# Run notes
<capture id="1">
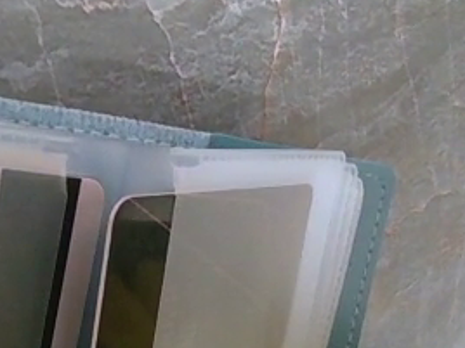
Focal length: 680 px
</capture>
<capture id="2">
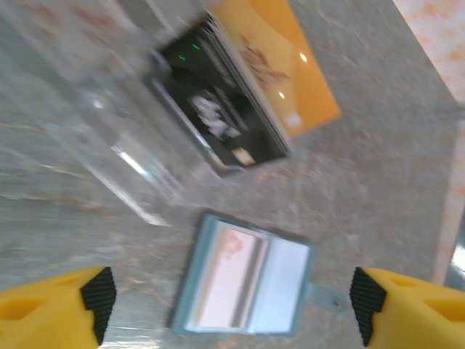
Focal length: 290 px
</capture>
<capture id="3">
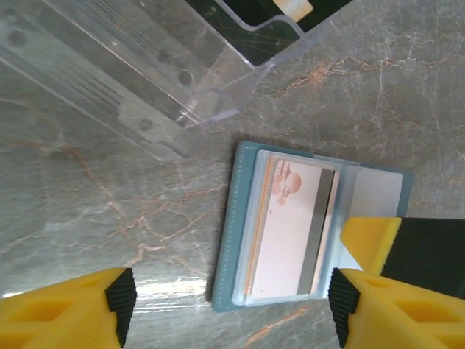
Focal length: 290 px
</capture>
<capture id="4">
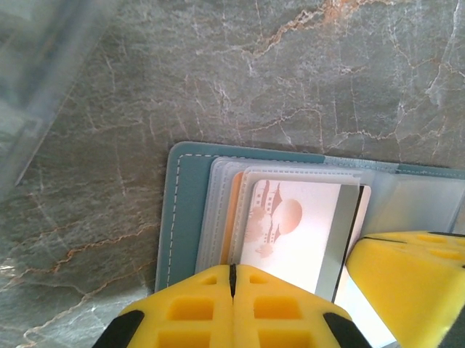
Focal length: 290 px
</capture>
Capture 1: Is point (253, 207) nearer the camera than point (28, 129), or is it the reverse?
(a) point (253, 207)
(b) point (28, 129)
b

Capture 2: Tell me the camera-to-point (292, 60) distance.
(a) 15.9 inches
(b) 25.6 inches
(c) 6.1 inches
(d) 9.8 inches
c

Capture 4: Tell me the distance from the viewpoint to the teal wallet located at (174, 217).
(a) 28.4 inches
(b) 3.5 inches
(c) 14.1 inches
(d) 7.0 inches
b

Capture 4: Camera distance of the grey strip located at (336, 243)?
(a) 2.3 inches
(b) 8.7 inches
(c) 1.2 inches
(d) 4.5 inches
d

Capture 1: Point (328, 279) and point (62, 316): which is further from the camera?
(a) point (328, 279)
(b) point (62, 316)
a

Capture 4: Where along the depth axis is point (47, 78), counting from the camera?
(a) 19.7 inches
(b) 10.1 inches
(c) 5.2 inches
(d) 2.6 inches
d

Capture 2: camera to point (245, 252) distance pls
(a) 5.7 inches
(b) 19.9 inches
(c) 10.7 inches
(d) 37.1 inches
c

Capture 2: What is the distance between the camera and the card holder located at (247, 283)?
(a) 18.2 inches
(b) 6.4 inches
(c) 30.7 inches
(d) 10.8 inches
d

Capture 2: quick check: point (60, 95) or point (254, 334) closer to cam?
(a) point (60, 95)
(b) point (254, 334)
a

